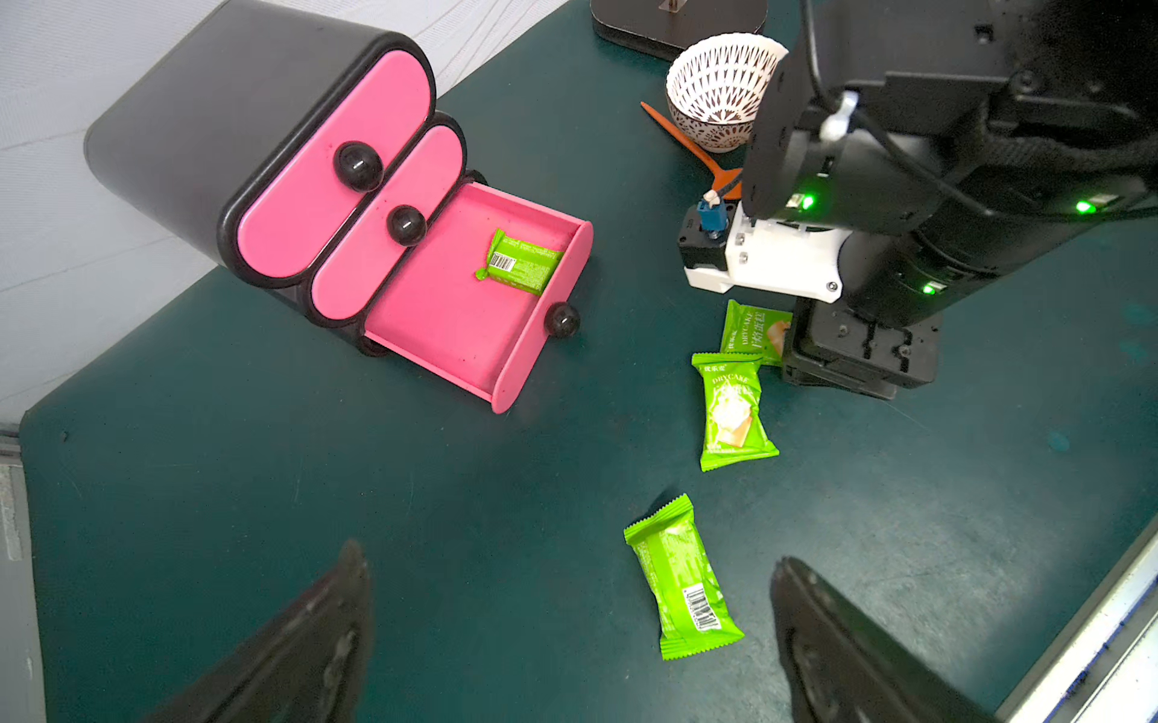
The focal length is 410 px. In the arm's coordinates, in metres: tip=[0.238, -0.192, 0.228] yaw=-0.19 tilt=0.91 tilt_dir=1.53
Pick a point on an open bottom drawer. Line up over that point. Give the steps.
Open bottom drawer: at (438, 314)
Where the gripper would land: (633, 558)
Error right in the image ≈ -0.163 m
Error up in the image ≈ 0.190 m
Image right, in the arm's axes = (cos(yaw), sin(yaw)) = (cos(-0.19), sin(-0.19)) = (0.982, -0.189)
Image up, in the arm's axes = (-sin(yaw), cos(yaw)) = (0.189, 0.982)
Move = error right × image right + error up × image up = -0.163 × (0.982, -0.189) + 0.190 × (0.189, 0.982) = (-0.124, 0.217) m
New position = tip + move = (0.238, -0.192) + (-0.124, 0.217) = (0.114, 0.025) m
Length of the move = √((-0.124)² + 0.217²) = 0.250 m
Already lined up (within 0.02 m)? 0.250 ≥ 0.02, so no
